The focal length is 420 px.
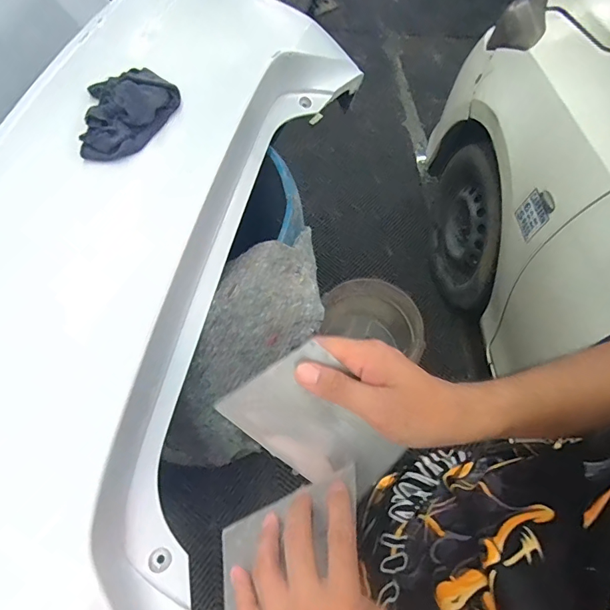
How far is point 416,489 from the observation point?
50.6 cm

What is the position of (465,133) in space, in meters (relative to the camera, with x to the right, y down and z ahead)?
(0.508, -0.541, 1.340)

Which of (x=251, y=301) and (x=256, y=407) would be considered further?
(x=251, y=301)

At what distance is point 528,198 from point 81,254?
964 mm

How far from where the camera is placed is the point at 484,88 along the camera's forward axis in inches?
48.77

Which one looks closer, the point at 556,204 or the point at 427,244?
the point at 556,204

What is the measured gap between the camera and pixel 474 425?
0.303 meters

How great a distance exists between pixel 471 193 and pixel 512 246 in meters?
0.377

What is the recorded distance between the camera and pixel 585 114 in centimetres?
88.1

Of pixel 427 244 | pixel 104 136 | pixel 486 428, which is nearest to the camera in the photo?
pixel 486 428

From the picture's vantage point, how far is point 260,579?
301mm

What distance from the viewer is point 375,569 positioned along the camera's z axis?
1.521 feet

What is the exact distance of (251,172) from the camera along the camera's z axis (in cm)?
72.8

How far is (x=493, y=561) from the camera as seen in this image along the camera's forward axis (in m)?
0.304

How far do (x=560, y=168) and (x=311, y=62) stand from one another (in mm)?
583

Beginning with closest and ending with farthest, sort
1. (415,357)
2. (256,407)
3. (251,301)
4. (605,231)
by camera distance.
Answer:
(256,407) < (251,301) < (605,231) < (415,357)

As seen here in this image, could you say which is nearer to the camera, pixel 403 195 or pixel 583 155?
pixel 583 155

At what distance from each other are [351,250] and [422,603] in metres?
1.558

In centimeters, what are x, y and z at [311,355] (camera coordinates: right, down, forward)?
(0.5, 3.8, 31.8)

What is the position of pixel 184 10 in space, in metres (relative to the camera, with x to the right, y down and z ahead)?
(-0.207, -0.503, 0.726)

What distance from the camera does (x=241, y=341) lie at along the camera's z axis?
623mm

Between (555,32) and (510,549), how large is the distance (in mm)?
1290

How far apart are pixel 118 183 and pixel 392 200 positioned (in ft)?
5.217
